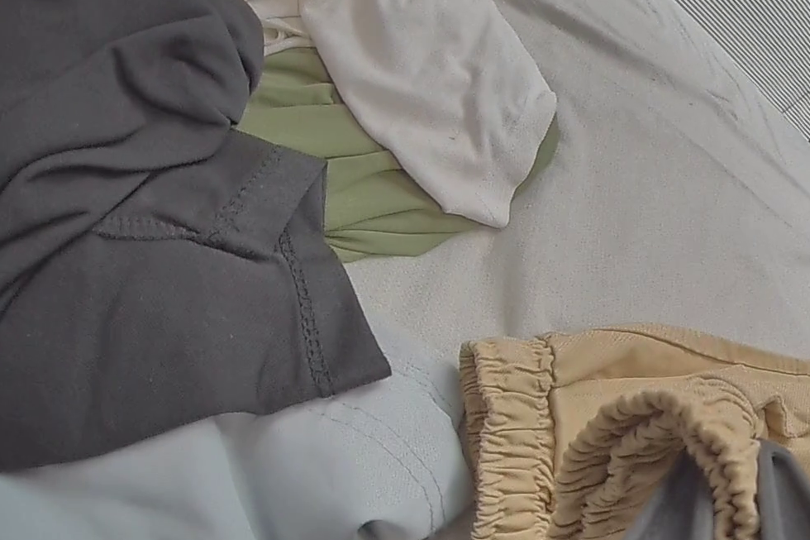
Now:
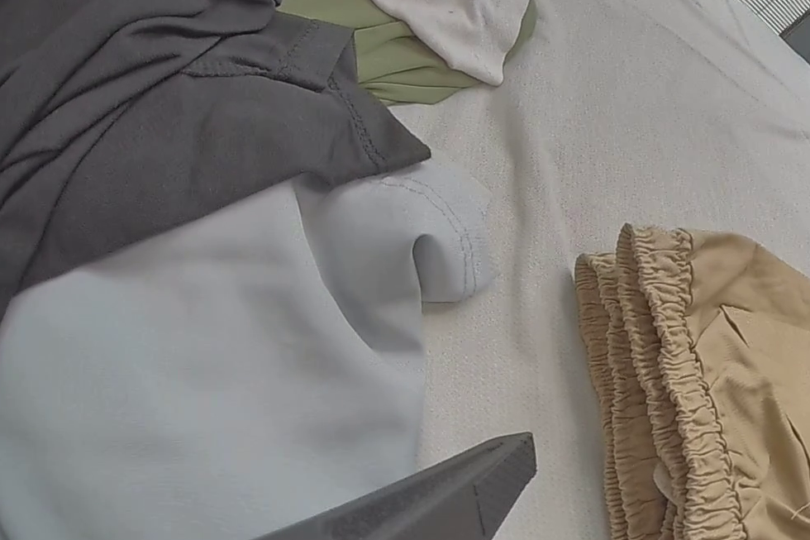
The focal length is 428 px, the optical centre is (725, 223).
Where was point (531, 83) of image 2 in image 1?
[541, 225]
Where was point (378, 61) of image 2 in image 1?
[353, 202]
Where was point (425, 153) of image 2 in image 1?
[382, 369]
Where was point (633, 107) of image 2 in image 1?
[657, 250]
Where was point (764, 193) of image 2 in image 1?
[794, 342]
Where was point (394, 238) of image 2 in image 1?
[334, 510]
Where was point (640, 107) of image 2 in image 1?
[664, 250]
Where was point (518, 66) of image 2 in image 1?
[528, 202]
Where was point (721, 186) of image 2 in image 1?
[748, 341]
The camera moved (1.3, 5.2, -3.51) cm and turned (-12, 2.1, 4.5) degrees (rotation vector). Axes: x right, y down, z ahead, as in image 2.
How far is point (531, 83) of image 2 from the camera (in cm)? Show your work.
In image 1: (541, 225)
Lens distortion: too large to triangulate
Estimated depth ≈ 24.8 cm
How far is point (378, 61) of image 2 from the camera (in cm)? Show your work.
In image 1: (353, 202)
Lens distortion: too large to triangulate
Estimated depth ≈ 15.8 cm
